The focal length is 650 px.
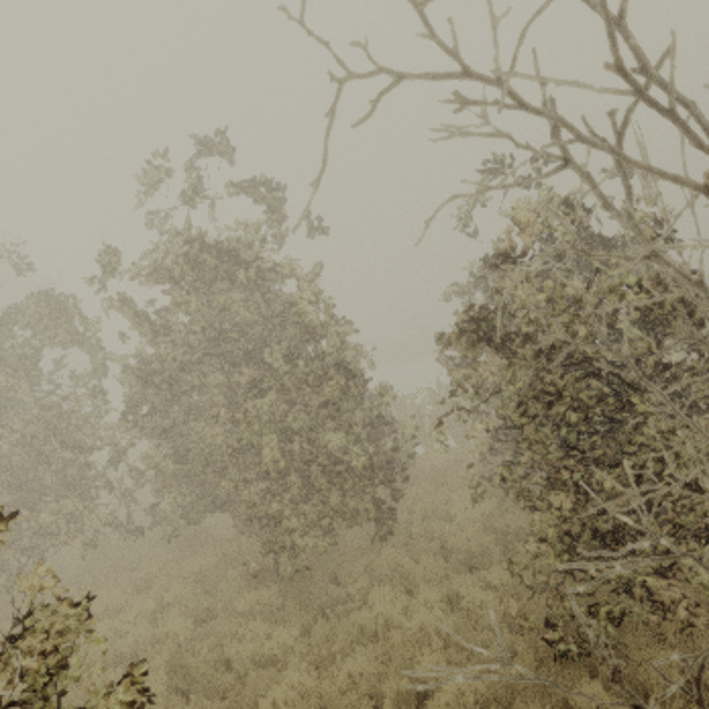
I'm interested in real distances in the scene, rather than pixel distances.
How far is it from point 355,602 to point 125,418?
507 centimetres

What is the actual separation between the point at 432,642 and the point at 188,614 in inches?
190

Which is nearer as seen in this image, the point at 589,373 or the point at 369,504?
the point at 589,373

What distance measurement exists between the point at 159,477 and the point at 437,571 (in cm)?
513

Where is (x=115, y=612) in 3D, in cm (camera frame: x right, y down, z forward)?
(-425, 459, 1088)

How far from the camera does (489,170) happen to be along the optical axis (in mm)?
8644

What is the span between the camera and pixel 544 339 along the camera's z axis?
5691 mm

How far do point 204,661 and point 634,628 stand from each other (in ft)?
17.4

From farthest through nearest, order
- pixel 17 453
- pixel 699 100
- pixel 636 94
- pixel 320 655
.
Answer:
pixel 699 100 > pixel 17 453 > pixel 320 655 > pixel 636 94

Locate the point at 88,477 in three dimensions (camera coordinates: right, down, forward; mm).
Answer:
(-5726, 2677, 13394)

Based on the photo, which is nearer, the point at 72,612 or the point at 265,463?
the point at 72,612

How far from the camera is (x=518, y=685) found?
620cm

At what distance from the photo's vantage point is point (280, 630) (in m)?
8.13

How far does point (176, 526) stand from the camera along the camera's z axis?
1187cm

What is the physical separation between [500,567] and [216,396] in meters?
4.85

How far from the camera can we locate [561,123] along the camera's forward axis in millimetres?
3578

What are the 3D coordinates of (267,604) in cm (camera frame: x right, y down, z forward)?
(-129, 371, 925)

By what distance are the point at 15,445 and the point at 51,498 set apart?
4.01 feet

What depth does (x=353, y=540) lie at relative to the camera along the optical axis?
473 inches

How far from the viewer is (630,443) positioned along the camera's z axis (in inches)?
244

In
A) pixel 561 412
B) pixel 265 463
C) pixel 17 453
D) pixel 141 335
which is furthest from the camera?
pixel 17 453

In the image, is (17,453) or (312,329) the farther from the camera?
(17,453)

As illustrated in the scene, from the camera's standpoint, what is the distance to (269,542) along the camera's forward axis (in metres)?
10.0
